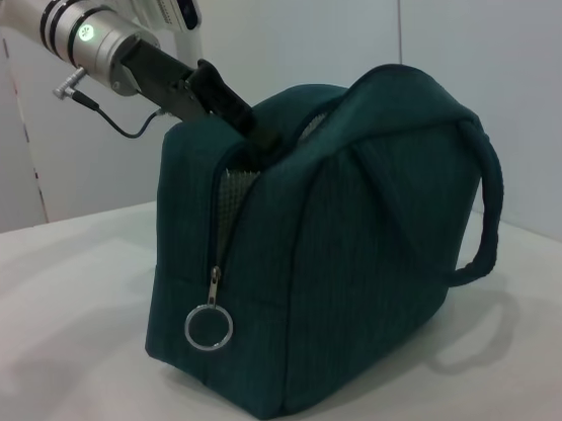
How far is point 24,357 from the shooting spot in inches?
19.79

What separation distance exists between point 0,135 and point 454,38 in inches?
46.06

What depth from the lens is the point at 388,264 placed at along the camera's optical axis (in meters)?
0.402

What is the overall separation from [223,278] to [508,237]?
1.270ft

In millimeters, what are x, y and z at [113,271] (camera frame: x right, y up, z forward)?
(-174, -64, 649)

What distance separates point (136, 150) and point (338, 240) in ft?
4.178

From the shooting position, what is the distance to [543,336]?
0.471 m

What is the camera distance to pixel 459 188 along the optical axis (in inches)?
16.42

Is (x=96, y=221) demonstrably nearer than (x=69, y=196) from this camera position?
Yes

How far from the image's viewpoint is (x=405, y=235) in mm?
393

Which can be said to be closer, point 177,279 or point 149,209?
point 177,279

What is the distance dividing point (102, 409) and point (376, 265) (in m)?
0.213

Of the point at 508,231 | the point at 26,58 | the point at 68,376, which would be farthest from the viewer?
the point at 26,58

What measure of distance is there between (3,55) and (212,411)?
125.6cm

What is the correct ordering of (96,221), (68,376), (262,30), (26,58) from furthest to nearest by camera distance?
(26,58) > (262,30) > (96,221) > (68,376)

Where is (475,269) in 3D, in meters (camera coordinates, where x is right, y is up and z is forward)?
(0.136, -0.041, 0.426)

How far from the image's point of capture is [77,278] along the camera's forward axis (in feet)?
2.096

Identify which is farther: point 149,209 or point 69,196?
point 69,196

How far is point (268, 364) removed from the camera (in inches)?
15.26

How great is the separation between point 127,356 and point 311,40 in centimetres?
60.6

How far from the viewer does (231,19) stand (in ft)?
3.849

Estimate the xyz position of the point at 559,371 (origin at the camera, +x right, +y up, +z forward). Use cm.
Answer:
(19.5, -11.3, 42.8)

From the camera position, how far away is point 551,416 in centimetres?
38.5
